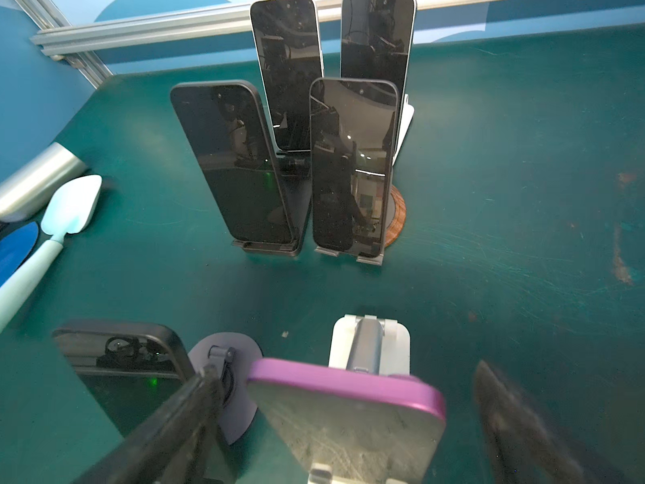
Of the surface at [347, 167] and the surface at [554, 74], the one farther from the camera is the surface at [554, 74].
In camera coordinates, the surface at [184, 242] has a depth of 34.1 centimetres.
Measured point to point, the surface at [554, 74] and the surface at [184, 242] are 53.7 centimetres apart.
Relative to the camera, the surface at [568, 232] sits at a depth of 24.7 centimetres.
